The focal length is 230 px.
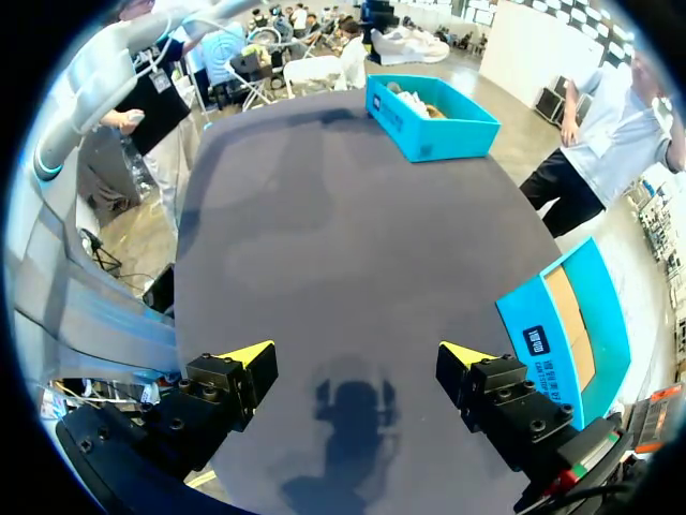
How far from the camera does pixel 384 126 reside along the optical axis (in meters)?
0.61

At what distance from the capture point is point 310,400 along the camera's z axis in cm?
31.2

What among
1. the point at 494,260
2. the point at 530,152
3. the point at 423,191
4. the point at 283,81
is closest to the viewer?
the point at 494,260

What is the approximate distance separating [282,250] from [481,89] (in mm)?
4896

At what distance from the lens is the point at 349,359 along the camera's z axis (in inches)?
13.63

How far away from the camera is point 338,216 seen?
0.47 meters

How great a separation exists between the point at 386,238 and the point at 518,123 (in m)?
3.78

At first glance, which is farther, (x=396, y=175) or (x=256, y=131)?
(x=256, y=131)

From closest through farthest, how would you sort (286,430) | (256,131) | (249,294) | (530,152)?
1. (286,430)
2. (249,294)
3. (256,131)
4. (530,152)

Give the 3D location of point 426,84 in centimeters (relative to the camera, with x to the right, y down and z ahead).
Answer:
(26.3, -69.5, 63.8)

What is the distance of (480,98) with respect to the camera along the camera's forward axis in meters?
2.62

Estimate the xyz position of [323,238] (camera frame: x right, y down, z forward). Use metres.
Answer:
(-0.070, -0.050, 0.443)

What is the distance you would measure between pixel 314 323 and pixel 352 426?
0.19m

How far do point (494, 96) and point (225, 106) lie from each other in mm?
4718

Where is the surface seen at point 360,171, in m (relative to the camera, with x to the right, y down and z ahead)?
(0.006, -0.232, 0.532)

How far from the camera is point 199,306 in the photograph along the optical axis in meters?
0.37

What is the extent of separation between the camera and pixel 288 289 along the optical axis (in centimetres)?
39.5

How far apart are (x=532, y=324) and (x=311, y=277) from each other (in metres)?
0.41

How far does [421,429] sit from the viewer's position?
0.960ft

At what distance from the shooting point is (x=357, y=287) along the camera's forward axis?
402mm

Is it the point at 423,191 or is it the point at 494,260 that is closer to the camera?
the point at 494,260

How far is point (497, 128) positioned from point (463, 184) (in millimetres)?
239
